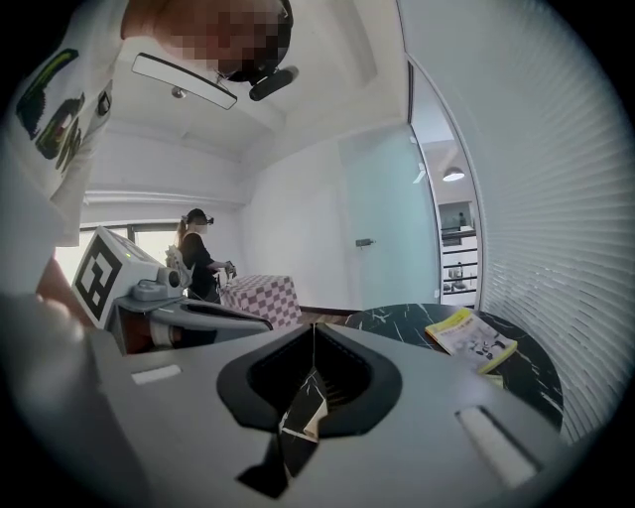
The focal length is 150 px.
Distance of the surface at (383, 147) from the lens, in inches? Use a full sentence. The surface at (383, 147) sits 54.5 in from the camera.
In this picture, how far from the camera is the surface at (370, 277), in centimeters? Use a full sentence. In camera coordinates, the surface at (370, 277) has a depth of 162.2 cm.
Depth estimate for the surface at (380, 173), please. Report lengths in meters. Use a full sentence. The surface at (380, 173) lies at roughly 1.440 m from the camera.
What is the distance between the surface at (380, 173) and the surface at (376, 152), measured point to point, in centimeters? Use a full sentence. The direct distance between the surface at (380, 173) and the surface at (376, 152) works out to 25.7 cm.
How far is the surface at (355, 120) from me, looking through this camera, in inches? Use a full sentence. The surface at (355, 120) has a depth from the camera of 58.3 in.
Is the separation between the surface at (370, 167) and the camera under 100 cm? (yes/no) no
